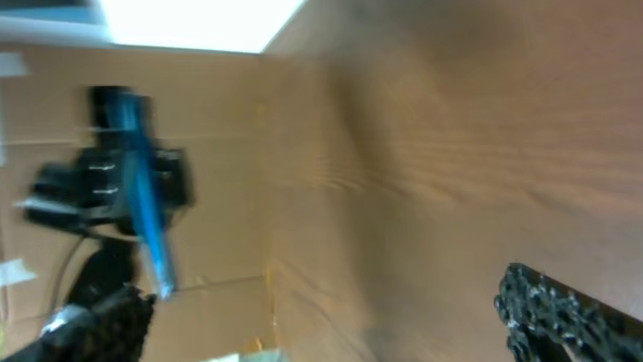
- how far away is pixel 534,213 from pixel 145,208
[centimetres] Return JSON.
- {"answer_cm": 31.3}
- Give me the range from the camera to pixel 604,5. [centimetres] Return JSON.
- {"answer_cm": 22.3}
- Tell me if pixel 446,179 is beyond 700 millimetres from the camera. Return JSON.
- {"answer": false}
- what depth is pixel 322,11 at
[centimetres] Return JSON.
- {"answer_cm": 58.4}
